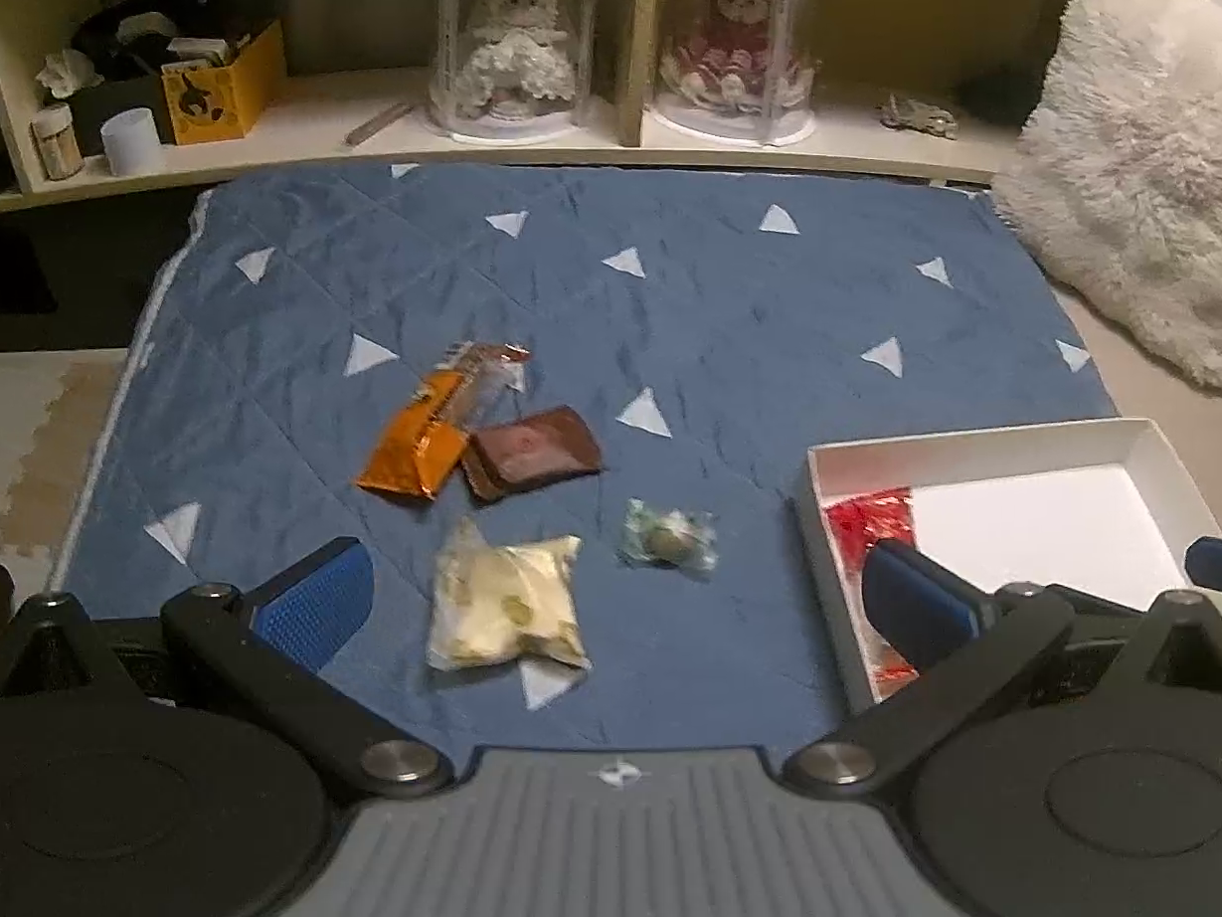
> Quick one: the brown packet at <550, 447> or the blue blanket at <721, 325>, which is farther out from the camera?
The blue blanket
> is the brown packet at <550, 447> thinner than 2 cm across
No
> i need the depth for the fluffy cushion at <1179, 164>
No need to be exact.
Approx. 53 cm
